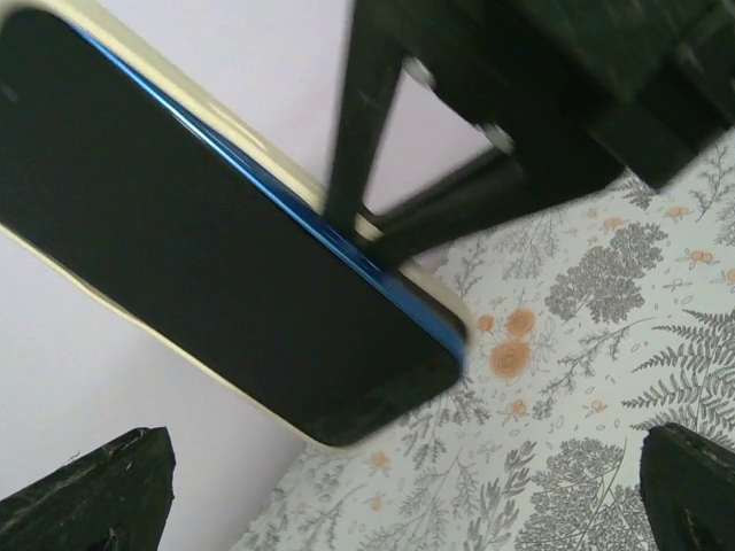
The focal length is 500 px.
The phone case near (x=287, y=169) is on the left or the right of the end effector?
left
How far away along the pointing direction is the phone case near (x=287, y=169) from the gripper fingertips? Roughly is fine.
roughly 2 in
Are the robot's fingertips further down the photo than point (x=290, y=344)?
yes
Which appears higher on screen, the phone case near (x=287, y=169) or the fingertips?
the phone case near (x=287, y=169)
